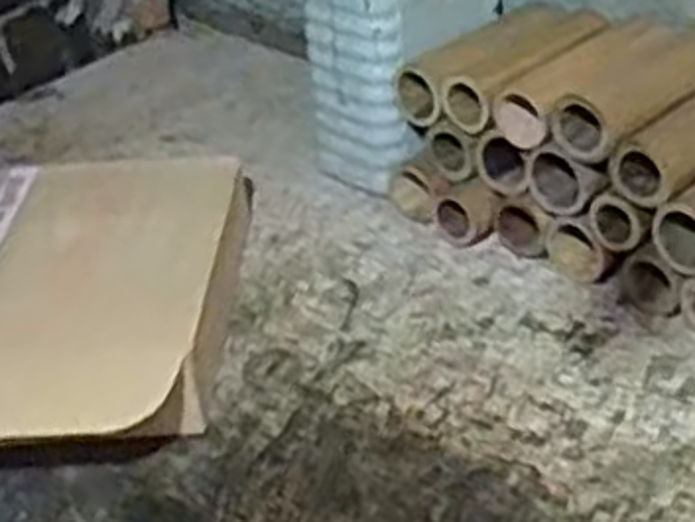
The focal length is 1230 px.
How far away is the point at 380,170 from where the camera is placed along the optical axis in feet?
3.639

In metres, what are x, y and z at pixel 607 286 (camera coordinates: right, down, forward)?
(0.207, 0.020, 0.969)

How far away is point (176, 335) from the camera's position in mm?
856

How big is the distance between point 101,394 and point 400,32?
1.349 ft

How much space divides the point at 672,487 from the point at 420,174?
0.382 m

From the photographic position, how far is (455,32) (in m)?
1.083

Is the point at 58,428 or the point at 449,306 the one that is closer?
the point at 58,428

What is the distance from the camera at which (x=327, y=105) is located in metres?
1.100

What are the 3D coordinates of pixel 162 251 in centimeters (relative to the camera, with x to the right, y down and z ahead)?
(-13.4, -0.8, 91.5)

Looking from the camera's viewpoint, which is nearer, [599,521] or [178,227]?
[599,521]

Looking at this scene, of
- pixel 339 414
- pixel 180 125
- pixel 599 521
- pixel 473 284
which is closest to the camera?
pixel 599 521

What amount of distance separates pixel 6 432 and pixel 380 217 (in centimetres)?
41.1

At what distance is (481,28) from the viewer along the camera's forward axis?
1.092 metres

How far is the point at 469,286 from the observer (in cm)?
98.8

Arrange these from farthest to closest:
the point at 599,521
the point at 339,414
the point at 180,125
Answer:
the point at 180,125, the point at 339,414, the point at 599,521

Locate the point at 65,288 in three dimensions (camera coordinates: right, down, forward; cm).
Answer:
(-20.1, 1.9, 90.9)

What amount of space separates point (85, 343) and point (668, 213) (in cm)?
42.2

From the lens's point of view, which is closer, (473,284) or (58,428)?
(58,428)

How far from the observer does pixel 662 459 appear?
812 mm

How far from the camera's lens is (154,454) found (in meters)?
0.879

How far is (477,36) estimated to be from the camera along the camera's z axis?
108.1 cm

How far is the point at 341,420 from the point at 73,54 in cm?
67.7

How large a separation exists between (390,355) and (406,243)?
0.151 m
